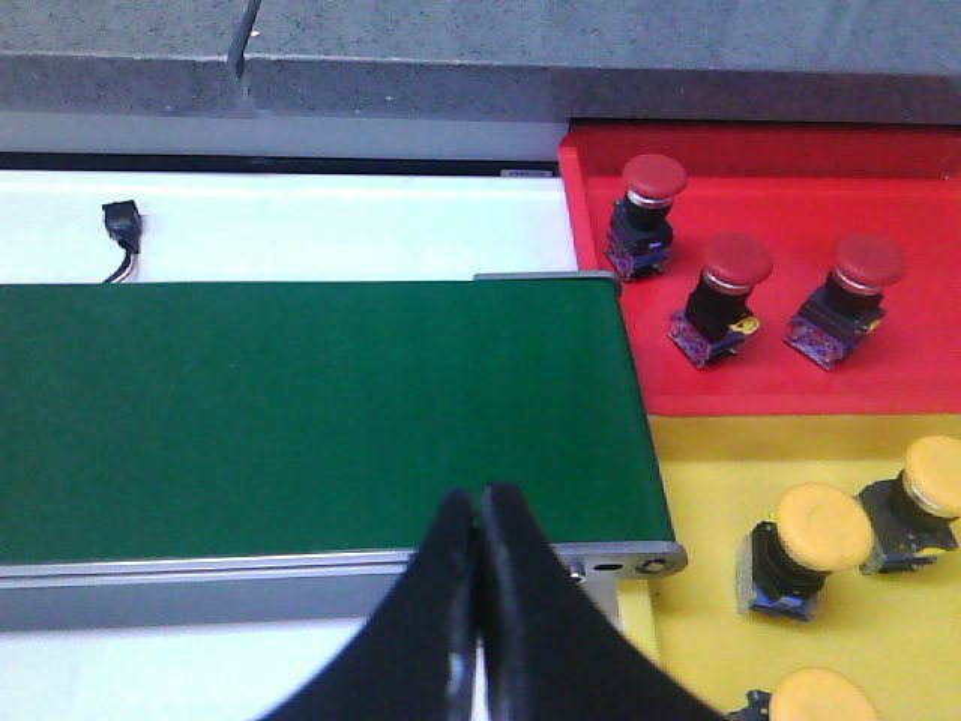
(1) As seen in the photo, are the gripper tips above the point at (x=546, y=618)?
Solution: Yes.
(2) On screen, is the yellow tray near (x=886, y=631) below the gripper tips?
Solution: Yes.
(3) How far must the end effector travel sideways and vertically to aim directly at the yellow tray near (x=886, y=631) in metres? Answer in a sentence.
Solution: Aligning the claw with the yellow tray in the gripper's frame takes 0.187 meters right and 0.177 meters down.
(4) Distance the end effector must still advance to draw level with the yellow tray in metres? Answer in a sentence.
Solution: Along the gripper's pointing direction, the yellow tray lies ahead of the fingertips by 0.182 meters.
